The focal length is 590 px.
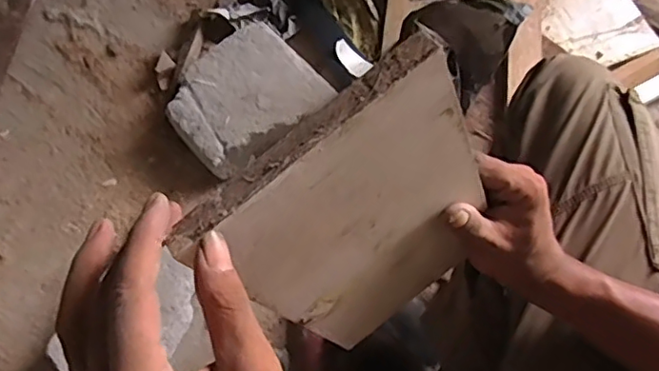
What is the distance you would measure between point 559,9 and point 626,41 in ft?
0.383

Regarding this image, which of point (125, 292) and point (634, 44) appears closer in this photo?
point (125, 292)

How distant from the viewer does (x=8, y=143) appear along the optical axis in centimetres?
84.3

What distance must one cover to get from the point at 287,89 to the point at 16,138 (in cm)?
39.9

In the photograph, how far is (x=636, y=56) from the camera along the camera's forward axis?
36.70 inches

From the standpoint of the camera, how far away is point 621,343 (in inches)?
16.64

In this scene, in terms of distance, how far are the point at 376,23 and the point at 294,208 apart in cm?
69.9

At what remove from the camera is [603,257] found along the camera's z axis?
49.0cm

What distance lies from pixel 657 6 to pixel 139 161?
34.34 inches

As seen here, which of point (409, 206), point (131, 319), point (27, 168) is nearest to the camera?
point (131, 319)

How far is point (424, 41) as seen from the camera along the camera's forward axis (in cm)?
25.9

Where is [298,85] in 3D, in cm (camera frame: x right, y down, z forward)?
(-4.3, -14.0, 81.5)

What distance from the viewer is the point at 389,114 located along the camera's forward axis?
0.888ft

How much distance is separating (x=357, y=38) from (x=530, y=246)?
0.589m

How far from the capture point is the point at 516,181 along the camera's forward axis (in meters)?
0.401

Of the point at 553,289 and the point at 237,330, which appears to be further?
the point at 553,289

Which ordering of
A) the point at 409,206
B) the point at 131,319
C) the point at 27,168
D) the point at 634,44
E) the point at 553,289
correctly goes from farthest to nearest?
1. the point at 634,44
2. the point at 27,168
3. the point at 553,289
4. the point at 409,206
5. the point at 131,319

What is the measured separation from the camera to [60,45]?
900 millimetres

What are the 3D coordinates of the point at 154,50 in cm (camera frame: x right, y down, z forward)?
(-26.8, -20.7, 90.0)

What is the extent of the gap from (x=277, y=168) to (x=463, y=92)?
1.889 feet

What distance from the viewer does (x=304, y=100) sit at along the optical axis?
80.6 centimetres

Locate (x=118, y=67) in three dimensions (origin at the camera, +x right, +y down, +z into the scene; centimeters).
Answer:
(-31.9, -17.9, 88.8)

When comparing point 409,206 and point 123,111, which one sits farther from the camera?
point 123,111
